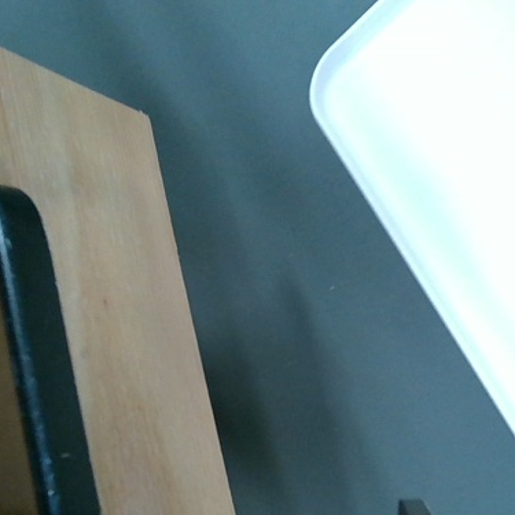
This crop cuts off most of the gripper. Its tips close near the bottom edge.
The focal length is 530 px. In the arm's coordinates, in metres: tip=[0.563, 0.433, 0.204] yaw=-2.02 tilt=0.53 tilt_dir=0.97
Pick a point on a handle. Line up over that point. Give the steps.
Handle: at (46, 409)
Spot straight below the gripper: (426, 390)
Error right in the image ≈ -0.018 m
Error up in the image ≈ 0.037 m, after correcting for the viewing angle (in raw pixels, the point is below the landing spot)
Image right, in the arm's axes = (cos(yaw), sin(yaw)) = (cos(-2.02), sin(-2.02)) = (-0.434, -0.901)
Image up, in the arm's axes = (-sin(yaw), cos(yaw)) = (0.901, -0.434)
Move = error right × image right + error up × image up = -0.018 × (-0.434, -0.901) + 0.037 × (0.901, -0.434) = (0.041, 0.000) m
Target = tip + move = (0.563, 0.433) + (0.041, 0.000) = (0.604, 0.433) m
Length of the move = √(0.041² + 0.000²) = 0.041 m
Lined up to begin with (within 0.02 m)? 0.041 ≥ 0.02, so no
